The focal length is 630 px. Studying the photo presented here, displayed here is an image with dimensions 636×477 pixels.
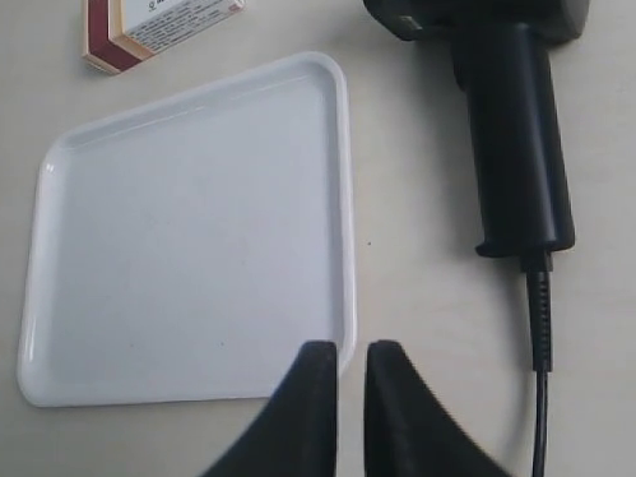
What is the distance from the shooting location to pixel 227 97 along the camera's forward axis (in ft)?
1.325

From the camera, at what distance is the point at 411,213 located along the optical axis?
0.320 metres

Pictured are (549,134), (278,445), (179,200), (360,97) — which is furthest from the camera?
(179,200)

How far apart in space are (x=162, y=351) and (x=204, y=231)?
2.99 inches

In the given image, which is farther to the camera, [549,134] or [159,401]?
[159,401]

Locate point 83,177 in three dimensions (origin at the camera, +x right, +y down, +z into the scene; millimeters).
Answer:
(-168, -44, 462)

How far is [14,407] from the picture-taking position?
17.48 inches

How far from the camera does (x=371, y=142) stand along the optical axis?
34.2 centimetres

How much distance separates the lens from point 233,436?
0.349 meters

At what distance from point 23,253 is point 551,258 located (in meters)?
0.379

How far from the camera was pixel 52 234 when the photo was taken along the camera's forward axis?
463 mm

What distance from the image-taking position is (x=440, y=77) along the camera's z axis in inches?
12.92

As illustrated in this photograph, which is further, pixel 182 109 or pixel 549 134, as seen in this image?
pixel 182 109

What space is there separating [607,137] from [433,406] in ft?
0.745

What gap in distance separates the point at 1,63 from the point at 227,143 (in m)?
0.278

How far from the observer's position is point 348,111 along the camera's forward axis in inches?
13.92

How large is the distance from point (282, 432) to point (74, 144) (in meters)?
0.438

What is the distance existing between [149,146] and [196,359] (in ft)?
0.499

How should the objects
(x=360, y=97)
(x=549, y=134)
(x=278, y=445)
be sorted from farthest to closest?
(x=360, y=97), (x=549, y=134), (x=278, y=445)

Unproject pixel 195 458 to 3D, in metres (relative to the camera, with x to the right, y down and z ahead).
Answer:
(-0.067, 0.121, 0.358)

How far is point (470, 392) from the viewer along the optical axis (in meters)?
0.285

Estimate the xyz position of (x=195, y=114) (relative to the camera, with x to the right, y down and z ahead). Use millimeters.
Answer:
(-81, -82, 417)

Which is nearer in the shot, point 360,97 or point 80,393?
point 360,97
